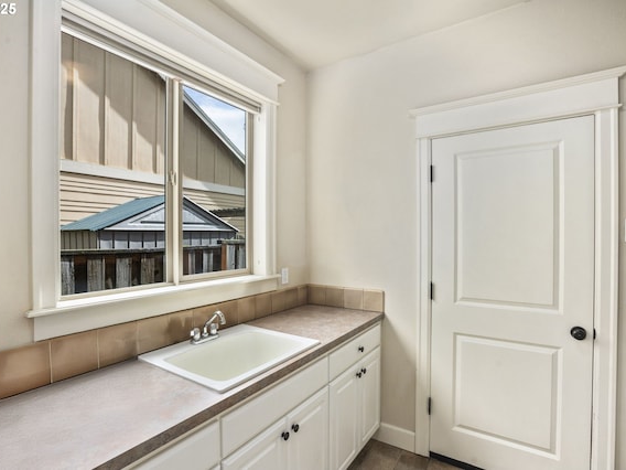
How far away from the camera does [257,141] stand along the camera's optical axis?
232 cm

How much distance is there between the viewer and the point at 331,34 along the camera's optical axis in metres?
2.15

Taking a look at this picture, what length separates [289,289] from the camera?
2437 millimetres

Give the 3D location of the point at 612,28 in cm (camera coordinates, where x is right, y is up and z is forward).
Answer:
(150, 104, 161)

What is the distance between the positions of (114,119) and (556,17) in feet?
7.67

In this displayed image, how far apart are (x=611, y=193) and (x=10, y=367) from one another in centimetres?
263

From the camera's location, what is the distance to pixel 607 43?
5.33ft

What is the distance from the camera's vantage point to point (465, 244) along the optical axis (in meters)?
1.99

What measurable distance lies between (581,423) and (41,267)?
2581 millimetres

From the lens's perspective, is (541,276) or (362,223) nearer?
(541,276)

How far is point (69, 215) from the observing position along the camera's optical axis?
1.41 m

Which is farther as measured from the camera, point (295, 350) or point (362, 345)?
point (362, 345)

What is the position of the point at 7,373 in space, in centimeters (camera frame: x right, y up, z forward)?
(-104, -47, 113)

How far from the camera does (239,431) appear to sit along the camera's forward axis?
118cm

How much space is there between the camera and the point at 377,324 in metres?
2.23

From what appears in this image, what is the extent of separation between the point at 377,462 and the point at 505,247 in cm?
155

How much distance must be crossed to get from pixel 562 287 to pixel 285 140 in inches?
77.2

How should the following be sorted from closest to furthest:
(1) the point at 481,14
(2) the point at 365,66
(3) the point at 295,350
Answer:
(3) the point at 295,350
(1) the point at 481,14
(2) the point at 365,66

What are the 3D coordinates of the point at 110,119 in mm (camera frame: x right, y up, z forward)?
(-950, 542, 1556)

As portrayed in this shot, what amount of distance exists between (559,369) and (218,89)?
8.12 feet

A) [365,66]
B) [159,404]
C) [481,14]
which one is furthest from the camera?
[365,66]

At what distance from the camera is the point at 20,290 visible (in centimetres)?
118

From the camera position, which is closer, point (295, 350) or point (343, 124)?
point (295, 350)
